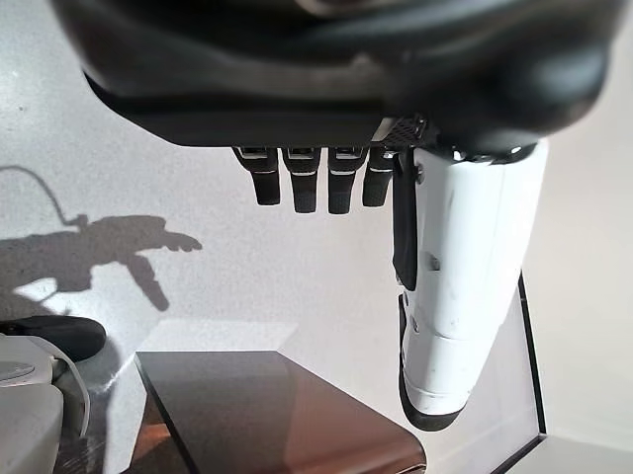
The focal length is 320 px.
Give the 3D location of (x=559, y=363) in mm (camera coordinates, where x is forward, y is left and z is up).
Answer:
(1427, -1046, -586)

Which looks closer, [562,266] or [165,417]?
[165,417]

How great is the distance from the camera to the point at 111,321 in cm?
51.9

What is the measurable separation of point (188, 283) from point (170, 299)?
4.1 centimetres

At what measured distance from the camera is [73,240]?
508mm

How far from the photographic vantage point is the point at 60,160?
1.697 ft

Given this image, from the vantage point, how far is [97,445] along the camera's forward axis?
0.47 meters

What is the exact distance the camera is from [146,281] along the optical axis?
56.2 centimetres

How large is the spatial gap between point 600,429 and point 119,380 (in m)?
1.78

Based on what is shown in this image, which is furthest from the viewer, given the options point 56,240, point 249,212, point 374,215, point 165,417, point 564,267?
point 564,267

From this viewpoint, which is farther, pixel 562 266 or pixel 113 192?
pixel 562 266

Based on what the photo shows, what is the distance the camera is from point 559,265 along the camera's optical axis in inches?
55.89

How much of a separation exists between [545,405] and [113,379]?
5.750 ft

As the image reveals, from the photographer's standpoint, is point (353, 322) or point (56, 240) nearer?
point (56, 240)

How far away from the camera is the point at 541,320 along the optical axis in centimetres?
148.1

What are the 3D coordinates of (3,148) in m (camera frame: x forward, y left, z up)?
(0.475, 0.480, 0.126)

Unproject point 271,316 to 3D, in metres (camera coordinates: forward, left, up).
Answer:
(0.705, 0.118, -0.185)

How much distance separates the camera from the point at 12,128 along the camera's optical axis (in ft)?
1.60

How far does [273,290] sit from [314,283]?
11.6cm

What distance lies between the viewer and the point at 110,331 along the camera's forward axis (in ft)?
1.69

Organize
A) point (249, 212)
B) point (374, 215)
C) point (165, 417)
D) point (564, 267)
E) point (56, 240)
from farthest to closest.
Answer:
point (564, 267) → point (374, 215) → point (249, 212) → point (56, 240) → point (165, 417)

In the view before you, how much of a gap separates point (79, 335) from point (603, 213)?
5.601ft

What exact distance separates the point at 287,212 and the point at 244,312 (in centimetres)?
25.4
